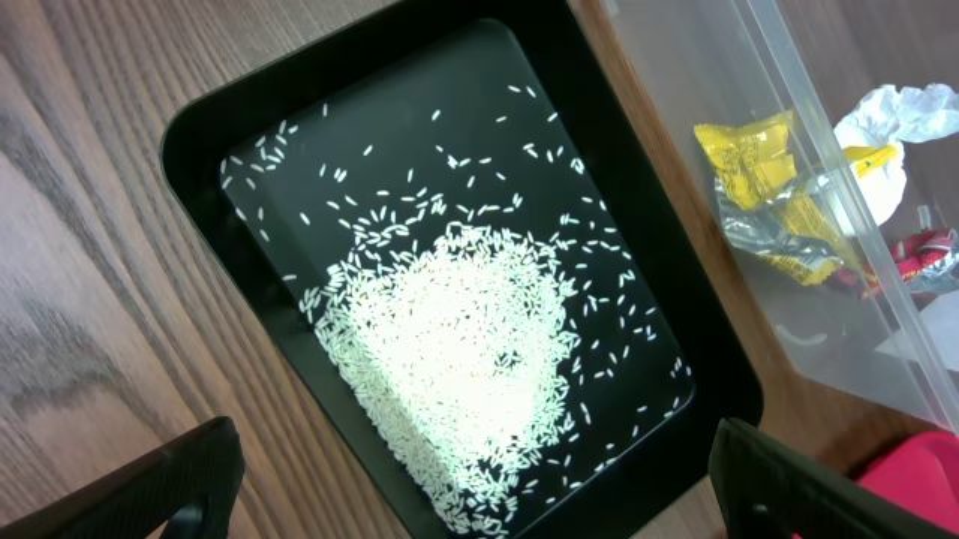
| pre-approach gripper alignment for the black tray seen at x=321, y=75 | Left: 7.0 centimeters, then up: 5.6 centimeters. |
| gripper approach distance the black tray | 16.1 centimeters. |
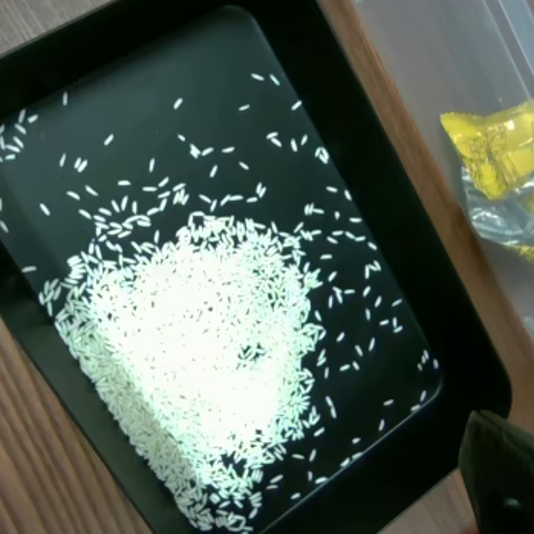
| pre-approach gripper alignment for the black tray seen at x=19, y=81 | Left: 8.7 centimeters, then up: 4.8 centimeters. |
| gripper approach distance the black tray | 15.1 centimeters. |
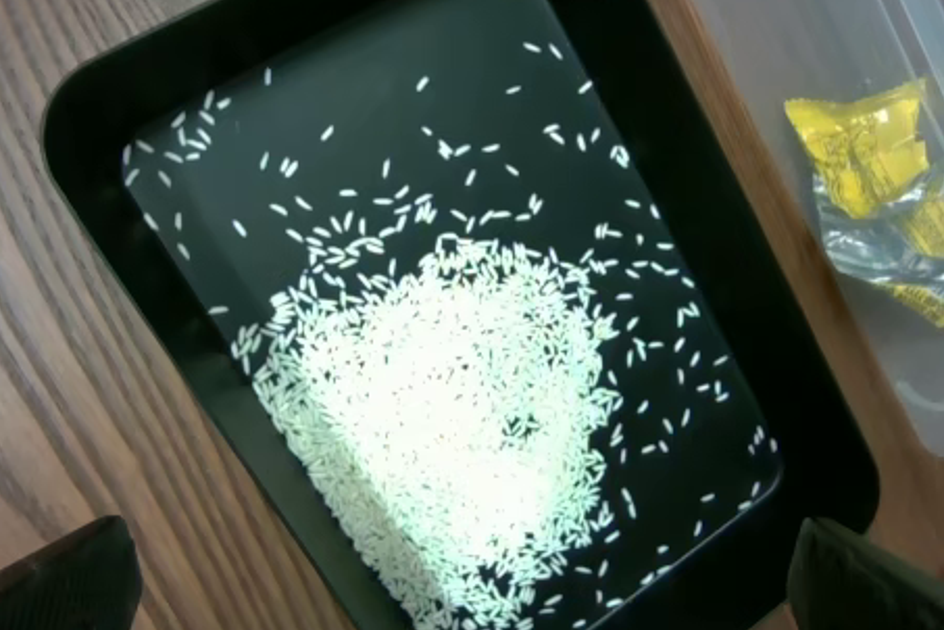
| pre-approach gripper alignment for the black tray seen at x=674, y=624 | Right: 7.8 centimeters, then down: 14.7 centimeters. |
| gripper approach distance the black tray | 10.7 centimeters. |
